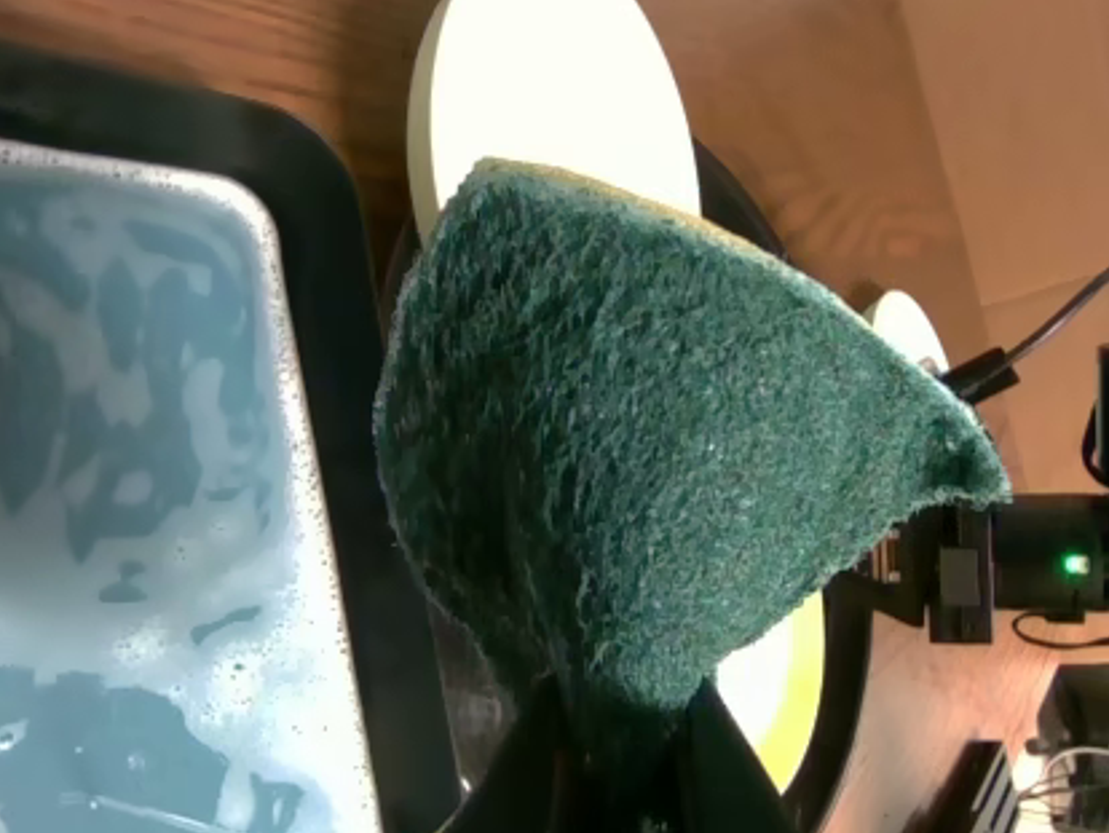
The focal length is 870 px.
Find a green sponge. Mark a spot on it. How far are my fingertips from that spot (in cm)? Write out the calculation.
Where the fingertips would meet: at (614, 721), depth ~ 9.5 cm
Green sponge: at (665, 437), depth ~ 8.6 cm
Ahead = object depth - fingertip depth = 8.6 - 9.5 = -0.9 cm
Right of the fingertips ~ 0.5 cm
Down from the fingertips ~ -3.1 cm
Total distance = sqrt(ahead**2 + right**2 + down**2) = sqrt((-0.9)**2 + 0.5**2 + (-3.1)**2) = 3.3 cm
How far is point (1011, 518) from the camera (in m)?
0.398
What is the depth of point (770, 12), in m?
0.634
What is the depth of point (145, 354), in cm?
22.5
